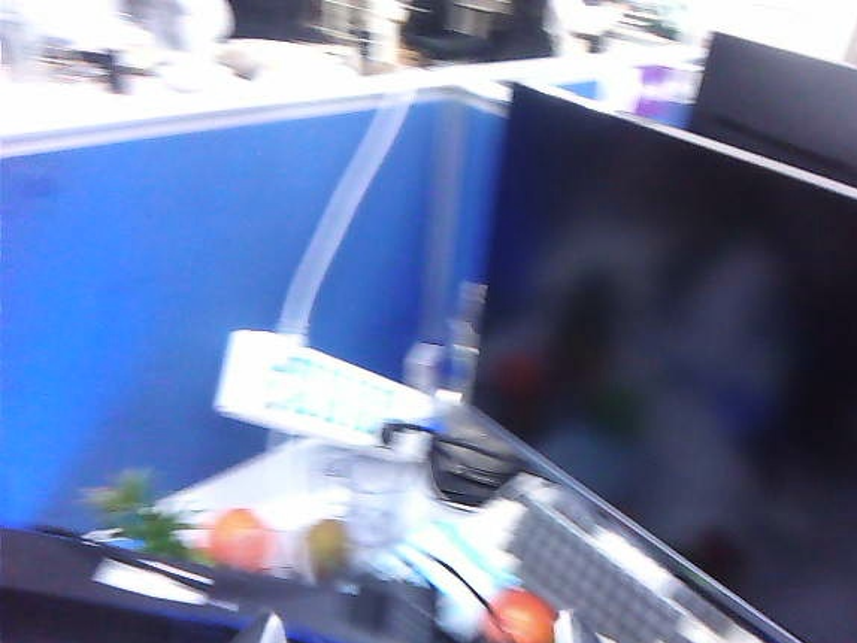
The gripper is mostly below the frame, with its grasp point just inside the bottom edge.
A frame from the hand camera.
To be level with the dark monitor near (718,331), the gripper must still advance 38cm.
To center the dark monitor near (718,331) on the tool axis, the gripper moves 17cm right and 16cm down.
